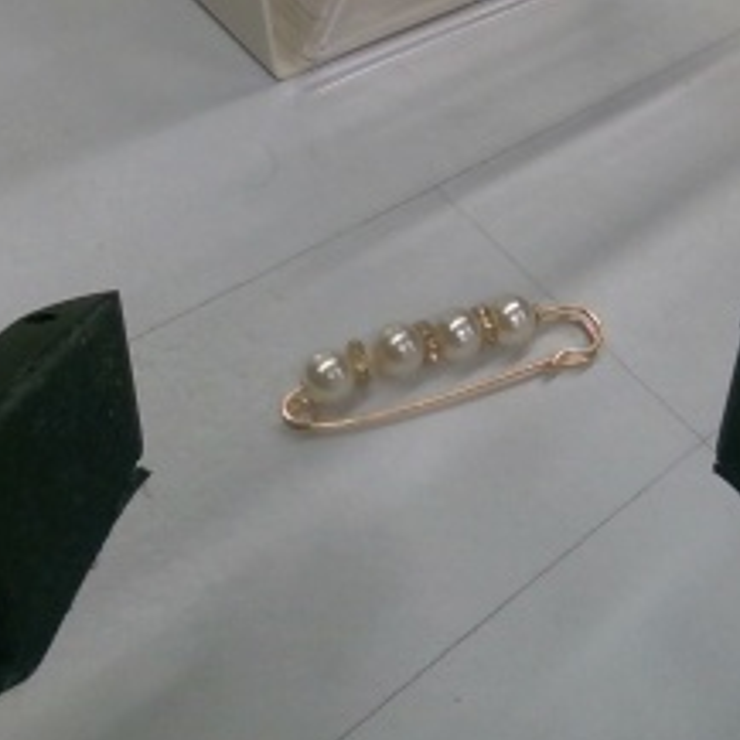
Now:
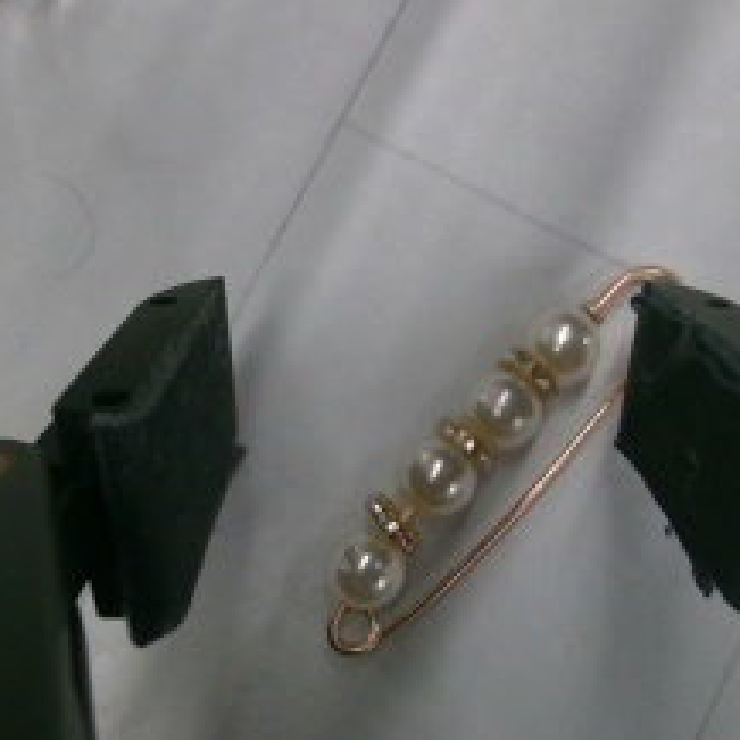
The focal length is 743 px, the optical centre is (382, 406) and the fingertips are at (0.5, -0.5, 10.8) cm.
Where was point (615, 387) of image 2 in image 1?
[543, 361]
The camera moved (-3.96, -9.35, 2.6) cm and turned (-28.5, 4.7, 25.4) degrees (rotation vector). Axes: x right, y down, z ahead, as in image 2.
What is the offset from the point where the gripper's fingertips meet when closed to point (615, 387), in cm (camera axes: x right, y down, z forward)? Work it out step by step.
Match in image 1: (543, 361)
Lens distortion: small
With the camera's turn undone = (543, 361) rotated by (28.5, -4.7, -25.4) degrees = (373, -109)
Shift in y = -109 − 387 = -496 px
Pixels from centre = -109 − 406 = -515 px
Depth = (focal length × move down − pixels from centre × move ahead) / shift = (743 × (-9.35) − (-515) × 2.6) / (-496) = (-6947.05 − (-1339)) / (-496) = -5608.05 / (-496) = 11.3 cm
Right of the camera = (x − centre x) × depth / focal length = (615 − 382) × 11.3 / 743 = 3.5 cm
Down from the camera = (y − centre y) × depth / focal length = (387 − 406) × 11.3 / 743 = -0.3 cm
Offset = (right, down, depth) − fingertips = (3.5, -0.3, 11.3) − (0.5, -0.5, 10.8) = (3.0, 0.2, 0.5) cm
Would the fingertips close on that exact spot? maybe
